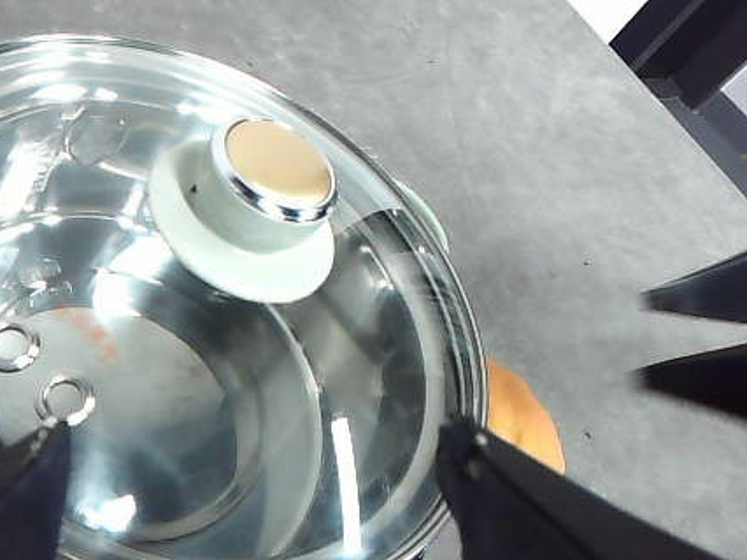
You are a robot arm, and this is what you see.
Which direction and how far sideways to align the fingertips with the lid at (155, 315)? 2.1 inches to the left
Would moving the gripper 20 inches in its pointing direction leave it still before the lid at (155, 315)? nope
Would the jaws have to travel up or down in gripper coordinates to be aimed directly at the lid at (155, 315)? down
